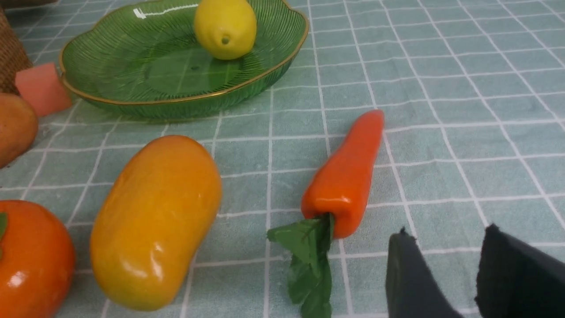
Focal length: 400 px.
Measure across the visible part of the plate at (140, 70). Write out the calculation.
Actual span ~ 22.7 cm
Edge pixels: (59, 59), (293, 59)
Span in pixels = 293 - 59 = 234 px
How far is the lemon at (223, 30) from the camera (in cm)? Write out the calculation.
Actual span ~ 6.3 cm
Edge pixels: (194, 30), (256, 30)
Span in pixels = 256 - 194 = 62 px
Depth = focal length * actual span / span in pixels = 400 * 6.3 / 62 = 40.6 cm
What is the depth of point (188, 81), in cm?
42.0
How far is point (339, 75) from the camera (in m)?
0.412
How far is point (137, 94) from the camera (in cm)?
40.3
